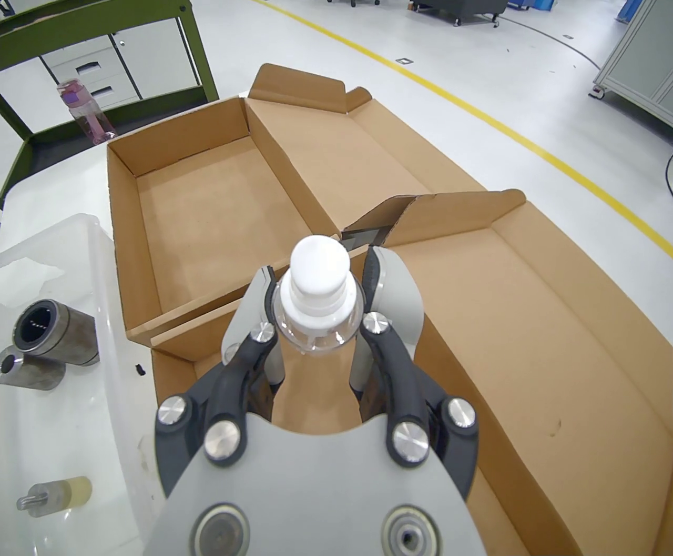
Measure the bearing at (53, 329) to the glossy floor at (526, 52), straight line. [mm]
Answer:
3669 millimeters
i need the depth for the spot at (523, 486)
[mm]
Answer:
159 millimeters
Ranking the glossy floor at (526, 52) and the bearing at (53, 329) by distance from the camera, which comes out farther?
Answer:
the glossy floor
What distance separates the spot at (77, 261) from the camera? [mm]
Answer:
266 millimeters
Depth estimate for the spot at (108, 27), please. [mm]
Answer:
448 millimeters
